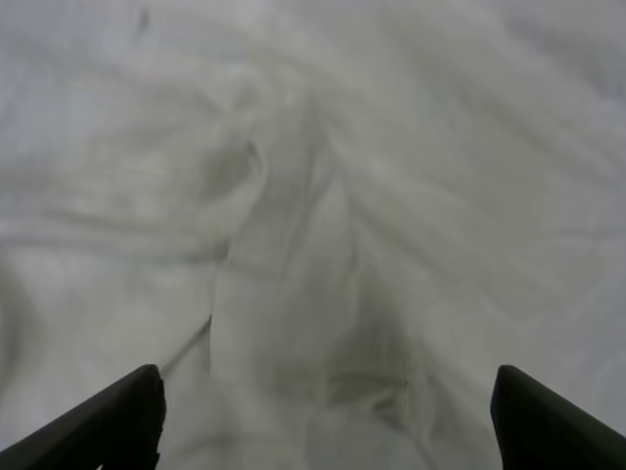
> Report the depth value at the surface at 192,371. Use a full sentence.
The picture puts the surface at 192,371 at a depth of 15.8 cm.
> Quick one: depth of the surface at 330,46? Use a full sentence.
Measured from the camera, the surface at 330,46 is 17.4 cm away.
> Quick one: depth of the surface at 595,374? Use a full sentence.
Along the camera's viewing axis, the surface at 595,374 is 24.0 cm out.
